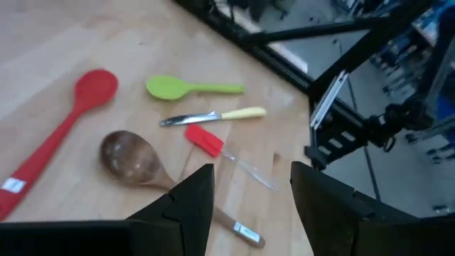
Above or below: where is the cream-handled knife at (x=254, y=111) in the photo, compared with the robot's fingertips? above
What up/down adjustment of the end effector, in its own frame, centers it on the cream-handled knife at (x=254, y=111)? down 5.8 cm
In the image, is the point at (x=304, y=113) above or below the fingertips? above
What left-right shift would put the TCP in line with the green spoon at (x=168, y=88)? left 10.4 cm
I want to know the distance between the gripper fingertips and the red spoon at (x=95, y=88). 25.8 cm
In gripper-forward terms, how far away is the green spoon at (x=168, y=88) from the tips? 25.2 cm
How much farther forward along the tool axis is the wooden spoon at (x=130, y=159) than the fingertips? 13.1 cm
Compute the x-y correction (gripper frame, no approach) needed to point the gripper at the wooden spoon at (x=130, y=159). left 12.0 cm, then down 6.2 cm
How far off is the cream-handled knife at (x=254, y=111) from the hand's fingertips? 32.7 cm
